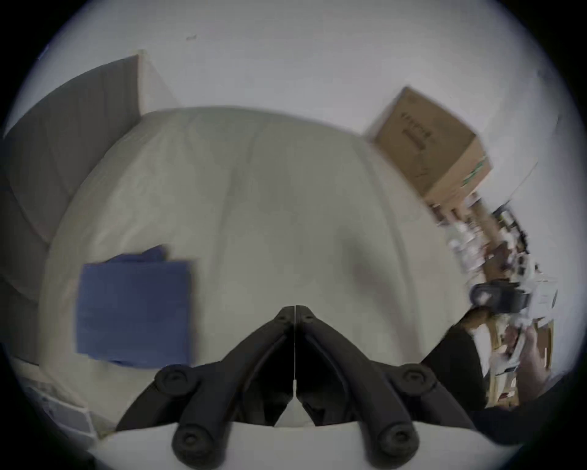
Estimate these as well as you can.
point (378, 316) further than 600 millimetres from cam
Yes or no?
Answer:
No.
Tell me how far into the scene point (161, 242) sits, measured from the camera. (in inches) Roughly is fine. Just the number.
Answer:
11
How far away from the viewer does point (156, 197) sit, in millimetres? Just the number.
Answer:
311
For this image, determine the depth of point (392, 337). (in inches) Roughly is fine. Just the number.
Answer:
12
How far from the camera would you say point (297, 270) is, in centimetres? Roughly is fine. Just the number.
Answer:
33
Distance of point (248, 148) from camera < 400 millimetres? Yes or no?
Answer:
No.
